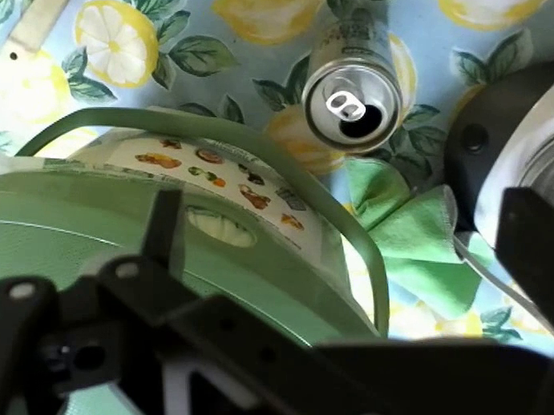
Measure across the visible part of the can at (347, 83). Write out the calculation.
Physical size ≈ 5.1 cm
Edge pixels: (302, 94), (395, 73)
Size in pixels = √((395 - 302)² + (94 - 73)²) = 95 px
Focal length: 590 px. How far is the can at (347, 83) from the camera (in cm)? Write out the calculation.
Depth = focal length · physical size / size in pixels = 590 · 5.1 / 95 = 31.7 cm
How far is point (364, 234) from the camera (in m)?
0.418
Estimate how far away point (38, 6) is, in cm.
49.5
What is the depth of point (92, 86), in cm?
51.6
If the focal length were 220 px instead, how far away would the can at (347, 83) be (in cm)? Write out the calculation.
Depth = focal length · physical size / size in pixels = 220 · 5.1 / 95 = 11.8 cm
